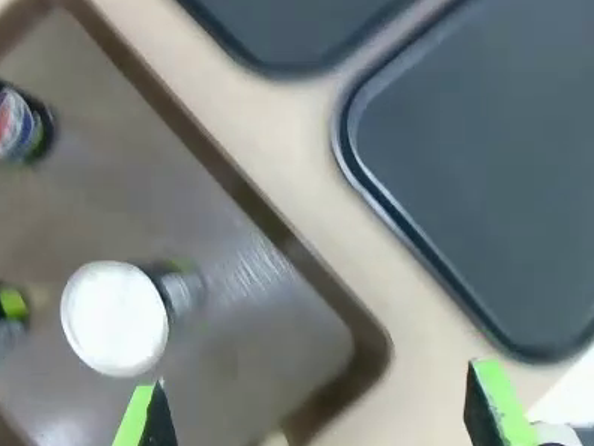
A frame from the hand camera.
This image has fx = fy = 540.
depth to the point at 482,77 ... 367 mm
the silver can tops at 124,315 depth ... 243 mm
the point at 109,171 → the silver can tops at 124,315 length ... 153 mm
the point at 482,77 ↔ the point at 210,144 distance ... 199 mm
